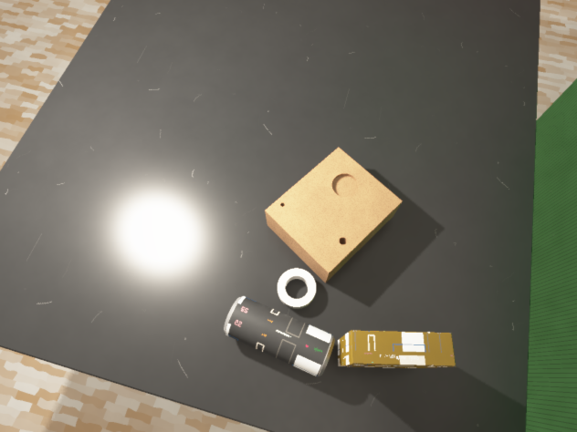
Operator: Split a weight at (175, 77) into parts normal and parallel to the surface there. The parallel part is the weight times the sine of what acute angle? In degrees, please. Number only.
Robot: 0
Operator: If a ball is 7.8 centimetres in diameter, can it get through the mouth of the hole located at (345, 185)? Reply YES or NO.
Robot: NO
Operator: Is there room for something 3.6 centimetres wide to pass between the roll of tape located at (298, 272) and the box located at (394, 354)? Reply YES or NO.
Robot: YES
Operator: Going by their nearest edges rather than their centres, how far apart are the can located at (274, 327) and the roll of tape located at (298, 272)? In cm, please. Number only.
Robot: 1.5
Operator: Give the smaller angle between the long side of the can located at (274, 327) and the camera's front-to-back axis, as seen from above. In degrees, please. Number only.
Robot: 65
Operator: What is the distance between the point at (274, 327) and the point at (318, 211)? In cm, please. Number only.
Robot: 16.2
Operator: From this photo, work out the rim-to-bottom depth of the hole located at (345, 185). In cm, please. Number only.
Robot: 0.6
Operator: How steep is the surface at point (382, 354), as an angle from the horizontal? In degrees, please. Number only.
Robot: 0
